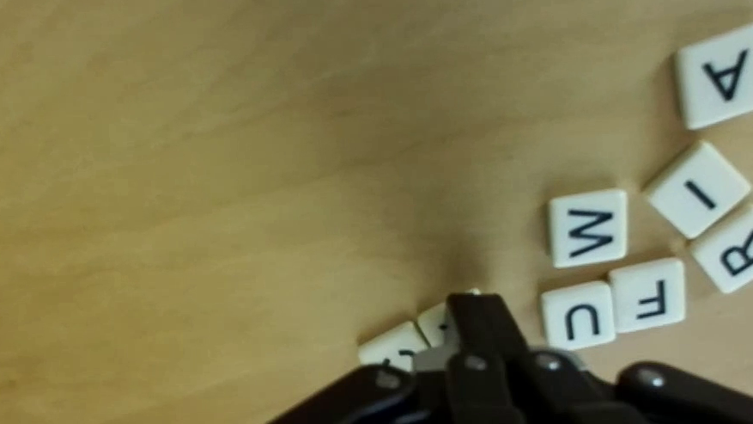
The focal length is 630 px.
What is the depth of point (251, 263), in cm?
16.8
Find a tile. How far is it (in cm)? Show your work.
Pixel: (724, 76)
Edges: (712, 37), (739, 115)
Span in pixels = √((739 - 712)² + (115 - 37)²) = 83 px
Real span ≈ 1.9 cm
Distance = focal length · real span / span in pixels = 630 · 1.9 / 83 = 14.4 cm
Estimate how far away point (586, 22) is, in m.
0.139
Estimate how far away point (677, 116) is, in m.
0.149
